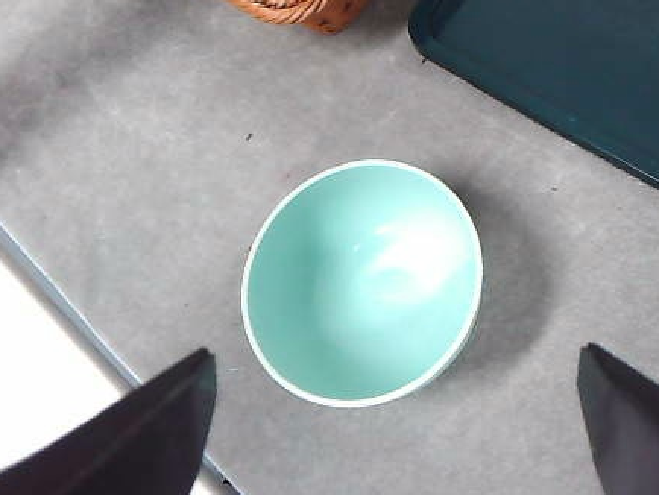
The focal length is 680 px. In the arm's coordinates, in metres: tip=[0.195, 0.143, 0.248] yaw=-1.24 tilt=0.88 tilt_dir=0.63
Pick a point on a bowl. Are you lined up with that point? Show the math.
Bowl: pixel (362, 283)
Going straight down, the gripper lands at: (557, 479)
Error right in the image ≈ -0.095 m
Error up in the image ≈ 0.100 m
Image right, in the arm's axes = (cos(yaw), sin(yaw)) = (cos(-1.24), sin(-1.24)) = (0.325, -0.946)
Image up, in the arm's axes = (-sin(yaw), cos(yaw)) = (0.946, 0.325)
Move = error right × image right + error up × image up = -0.095 × (0.325, -0.946) + 0.100 × (0.946, 0.325) = (0.064, 0.122) m
New position = tip + move = (0.195, 0.143) + (0.064, 0.122) = (0.259, 0.265) m
Distance to move = √(0.064² + 0.122²) = 0.138 m
Lined up (within 0.02 m)? 0.138 ≥ 0.02, so no
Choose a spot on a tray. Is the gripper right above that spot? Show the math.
Tray: pixel (658, 38)
Going straight down, the gripper lands at: (557, 479)
Error right in the image ≈ 0.077 m
Error up in the image ≈ 0.223 m
Image right, in the arm's axes = (cos(yaw), sin(yaw)) = (cos(-1.24), sin(-1.24)) = (0.325, -0.946)
Image up, in the arm's axes = (-sin(yaw), cos(yaw)) = (0.946, 0.325)
Move = error right × image right + error up × image up = 0.077 × (0.325, -0.946) + 0.223 × (0.946, 0.325) = (0.236, 0.000) m
New position = tip + move = (0.195, 0.143) + (0.236, 0.000) = (0.431, 0.143) m
Distance to move = √(0.236² + 0.000²) = 0.236 m
Lined up (within 0.02 m)? 0.236 ≥ 0.02, so no
